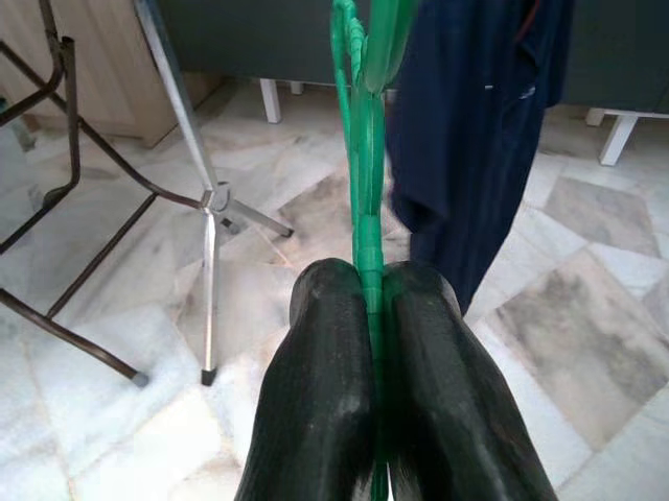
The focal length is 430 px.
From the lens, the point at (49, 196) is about 1.158 metres away.
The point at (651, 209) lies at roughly 1.145 metres from the camera.
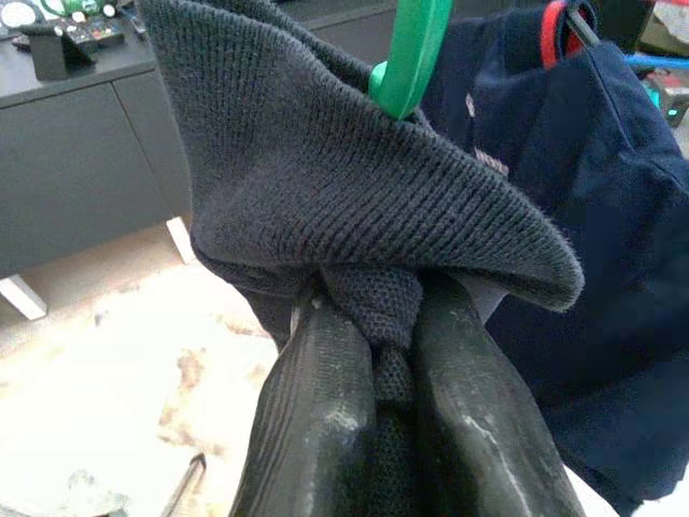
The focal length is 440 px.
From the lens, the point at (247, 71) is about 0.074 metres away.
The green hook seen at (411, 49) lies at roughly 0.057 metres from the camera.
